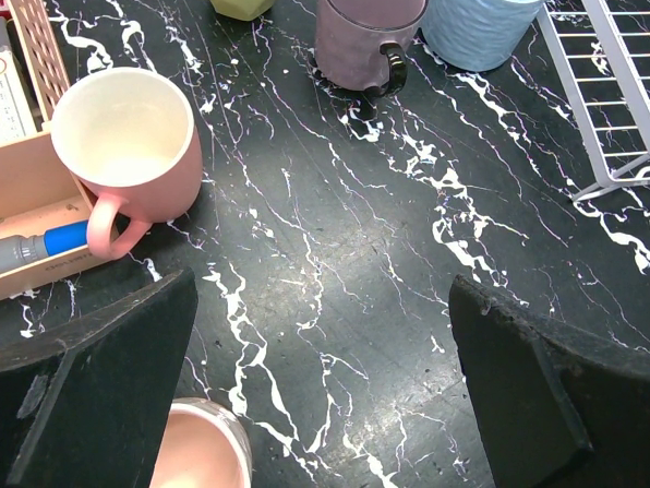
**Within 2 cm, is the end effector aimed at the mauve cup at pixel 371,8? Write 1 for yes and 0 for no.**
0

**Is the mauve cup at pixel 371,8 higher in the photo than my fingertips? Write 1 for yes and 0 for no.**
1

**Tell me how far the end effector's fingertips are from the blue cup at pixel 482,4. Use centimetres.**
33.6 cm

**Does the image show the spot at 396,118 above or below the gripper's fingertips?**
above

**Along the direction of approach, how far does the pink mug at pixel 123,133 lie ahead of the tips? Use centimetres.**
16.2 cm

